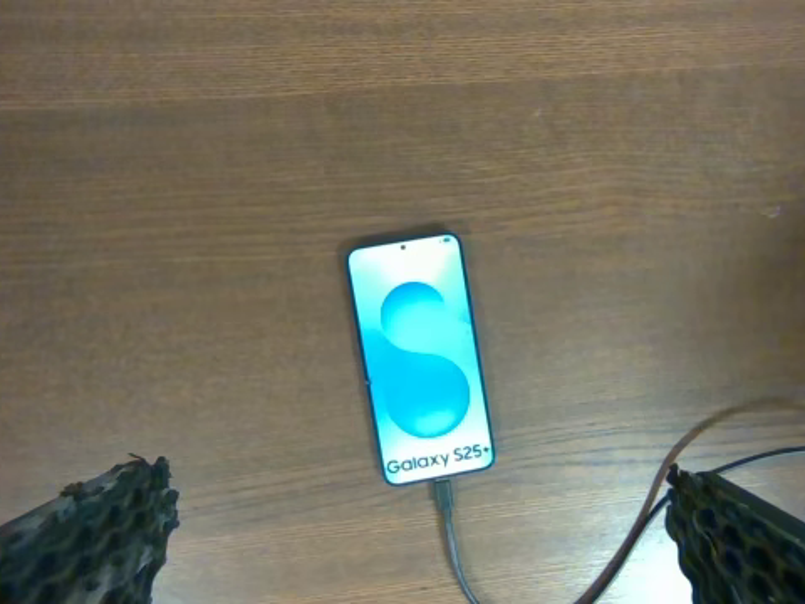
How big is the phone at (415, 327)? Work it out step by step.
Actual span ≈ 15.6 cm
Endpoints: (401, 239), (440, 474)
Span in the image = √((440 - 401)² + (474 - 239)²) = 238 px
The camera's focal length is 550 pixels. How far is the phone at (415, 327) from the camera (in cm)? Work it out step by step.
Distance = focal length · actual span / span in the image = 550 · 15.6 / 238 = 36.1 cm
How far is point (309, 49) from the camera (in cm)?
35.1
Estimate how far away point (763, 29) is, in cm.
38.0
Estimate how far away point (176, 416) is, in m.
0.351
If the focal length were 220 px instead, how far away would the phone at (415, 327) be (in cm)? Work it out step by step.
Distance = focal length · actual span / span in the image = 220 · 15.6 / 238 = 14.4 cm
